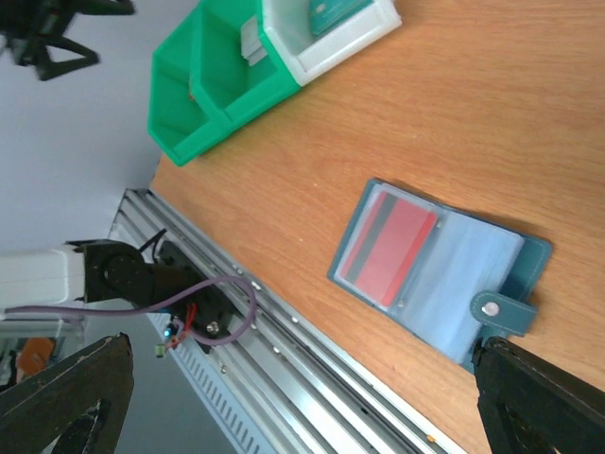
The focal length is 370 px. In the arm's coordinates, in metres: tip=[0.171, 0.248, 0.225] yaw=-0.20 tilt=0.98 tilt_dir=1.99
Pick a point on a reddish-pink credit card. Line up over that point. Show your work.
Reddish-pink credit card: pixel (395, 229)
Where the gripper would land: (509, 344)
Error right in the image ≈ -0.070 m
Error up in the image ≈ 0.091 m
Image right, in the arm's axes = (cos(yaw), sin(yaw)) = (cos(-0.20), sin(-0.20)) = (0.980, -0.199)
Image up, in the arm's axes = (-sin(yaw), cos(yaw)) = (0.199, 0.980)
Move = error right * image right + error up * image up = -0.070 * (0.980, -0.199) + 0.091 * (0.199, 0.980) = (-0.050, 0.103) m
Target = tip + move = (0.171, 0.248) + (-0.050, 0.103) = (0.121, 0.351) m
Distance to move = sqrt((-0.050)^2 + 0.103^2) = 0.114 m
Already lined up (within 0.02 m)? 0.114 >= 0.02, so no
